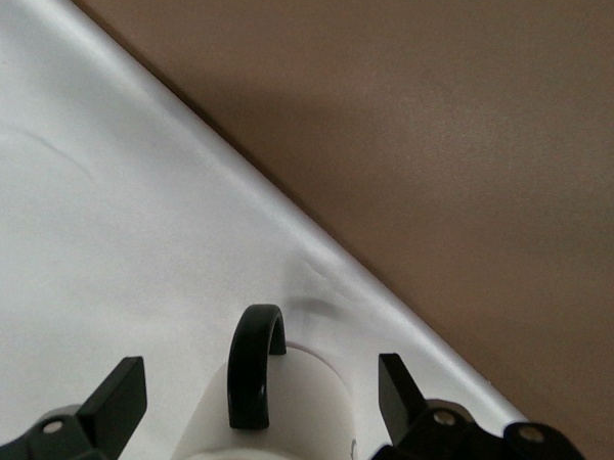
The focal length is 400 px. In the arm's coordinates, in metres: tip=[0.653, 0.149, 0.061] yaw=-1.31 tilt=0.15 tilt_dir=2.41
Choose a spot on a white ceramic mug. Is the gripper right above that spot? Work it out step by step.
White ceramic mug: at (280, 408)
Where the gripper would land: (262, 360)
Offset right in the picture: about 0.007 m
Offset up in the picture: about -0.025 m
Picture right, in the arm's axes = (cos(yaw), sin(yaw)) = (cos(-1.31), sin(-1.31)) = (0.258, -0.966)
Picture up, in the arm's axes = (-sin(yaw), cos(yaw)) = (0.966, 0.258)
Move = offset right * picture right + offset up * picture up = 0.007 * (0.258, -0.966) + (-0.025) * (0.966, 0.258) = (-0.022, -0.013) m
New position = tip + move = (0.653, 0.149) + (-0.022, -0.013) = (0.631, 0.136) m
Length of the move = sqrt((-0.022)^2 + (-0.013)^2) = 0.026 m
Lined up (within 0.02 m)? 0.026 >= 0.02, so no
